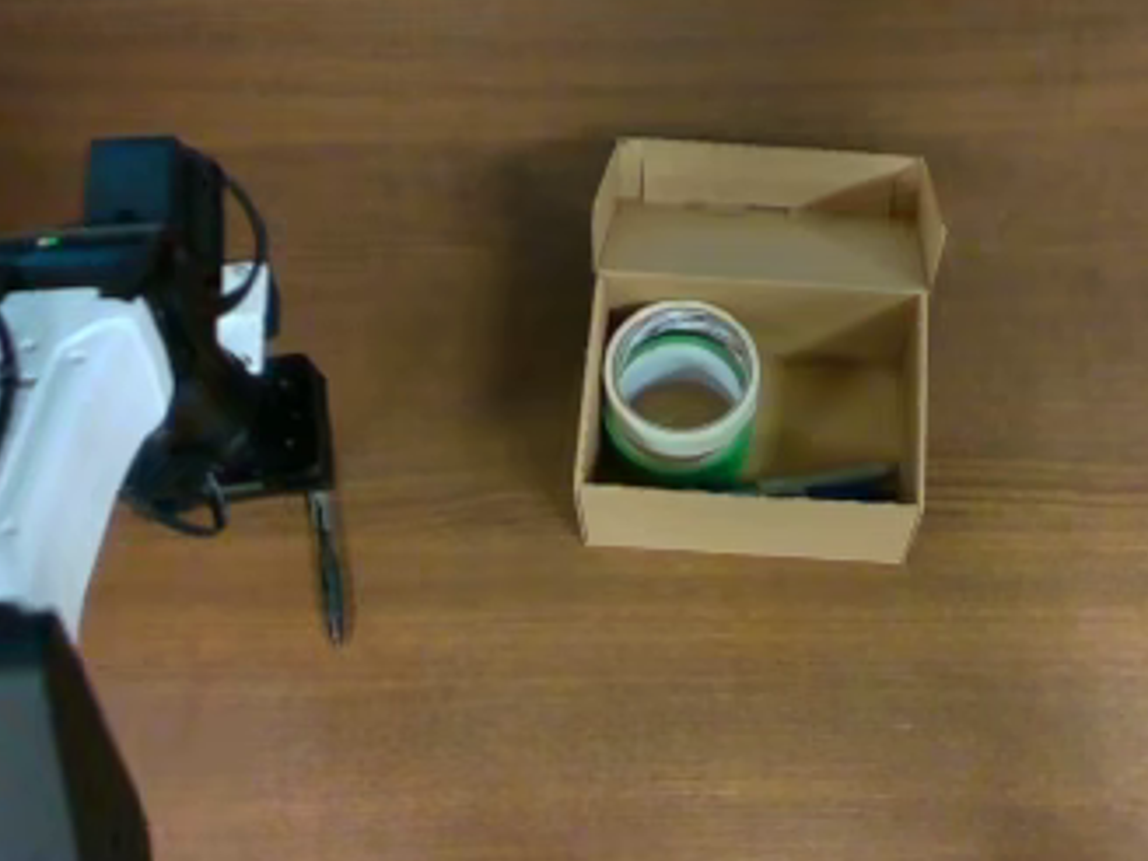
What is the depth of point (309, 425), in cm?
79.2
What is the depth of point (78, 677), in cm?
47.5
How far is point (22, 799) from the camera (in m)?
0.46
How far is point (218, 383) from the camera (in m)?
0.72
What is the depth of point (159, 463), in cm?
78.8
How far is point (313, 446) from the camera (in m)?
0.79
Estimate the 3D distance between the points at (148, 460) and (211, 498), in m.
0.04
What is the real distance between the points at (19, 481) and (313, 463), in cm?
26.8
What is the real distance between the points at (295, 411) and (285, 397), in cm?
1.0
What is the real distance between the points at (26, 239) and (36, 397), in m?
0.11
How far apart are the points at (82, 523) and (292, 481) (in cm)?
26.3
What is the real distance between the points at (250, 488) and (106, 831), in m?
0.32
